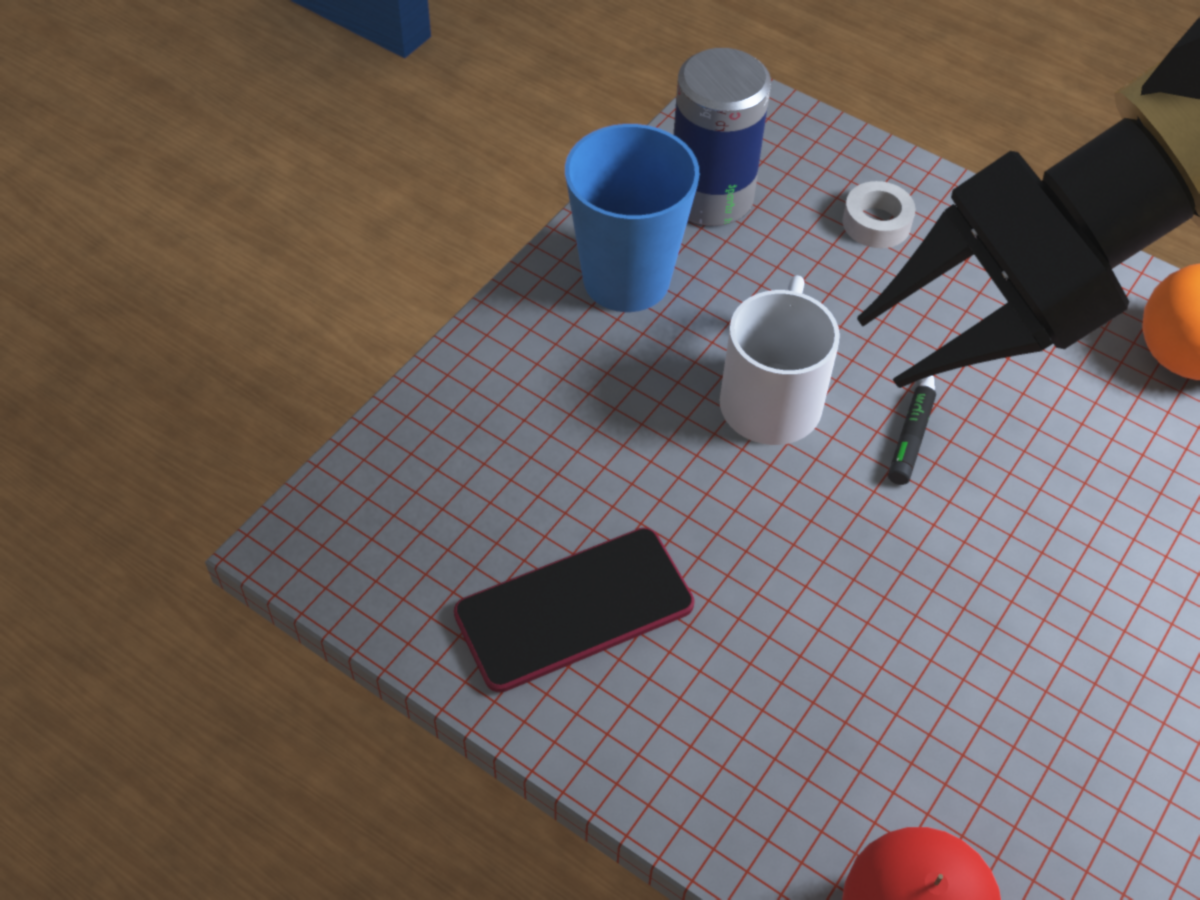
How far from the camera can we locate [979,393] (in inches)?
40.50

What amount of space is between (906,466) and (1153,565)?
170 millimetres

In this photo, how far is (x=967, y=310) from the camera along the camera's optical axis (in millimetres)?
1073

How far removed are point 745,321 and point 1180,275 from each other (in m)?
0.305

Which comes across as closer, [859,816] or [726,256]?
[859,816]

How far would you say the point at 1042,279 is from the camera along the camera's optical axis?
65.5 cm

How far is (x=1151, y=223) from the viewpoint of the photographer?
65.8cm

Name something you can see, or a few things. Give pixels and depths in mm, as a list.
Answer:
- mug [780, 345]: 1019 mm
- marker [912, 433]: 988 mm

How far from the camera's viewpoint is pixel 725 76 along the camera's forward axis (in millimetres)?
1034

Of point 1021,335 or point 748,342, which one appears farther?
point 748,342

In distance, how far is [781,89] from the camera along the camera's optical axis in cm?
120.9

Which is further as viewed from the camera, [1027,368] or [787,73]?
[787,73]

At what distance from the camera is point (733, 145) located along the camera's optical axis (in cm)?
104.6

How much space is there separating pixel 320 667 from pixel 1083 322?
1.232m

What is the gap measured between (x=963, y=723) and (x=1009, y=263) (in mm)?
330

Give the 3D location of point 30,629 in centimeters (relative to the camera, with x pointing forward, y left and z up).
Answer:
(174.1, 67.8, -21.4)

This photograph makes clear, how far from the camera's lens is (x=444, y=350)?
104.1 cm

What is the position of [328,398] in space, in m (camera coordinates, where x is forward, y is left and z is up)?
(1.948, 0.362, 0.069)
